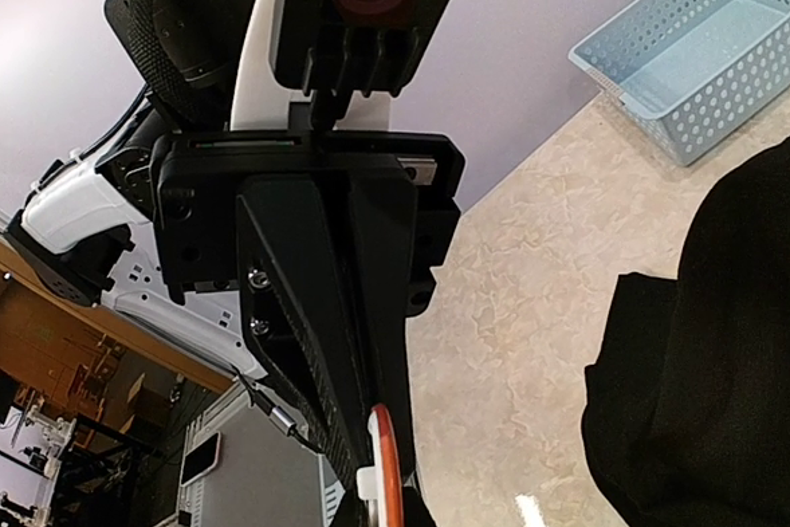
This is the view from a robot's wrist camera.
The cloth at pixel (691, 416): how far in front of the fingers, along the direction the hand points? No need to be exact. 10 cm
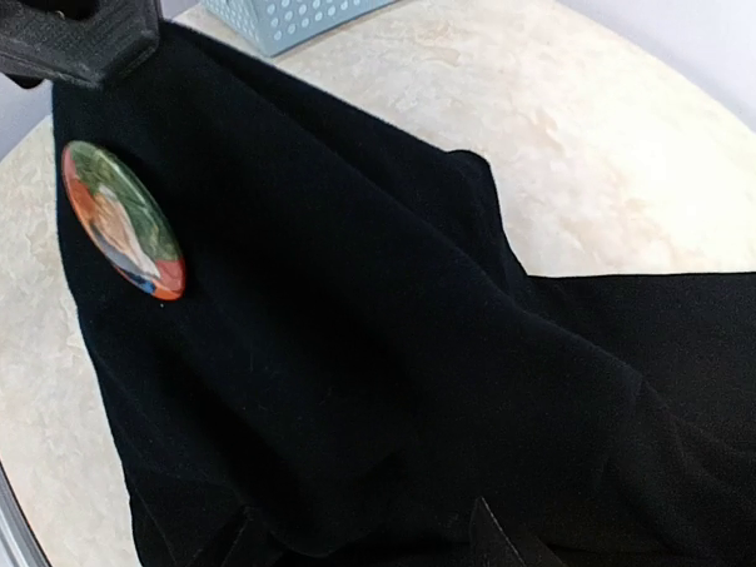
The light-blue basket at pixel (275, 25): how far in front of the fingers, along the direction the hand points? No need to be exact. 33 cm
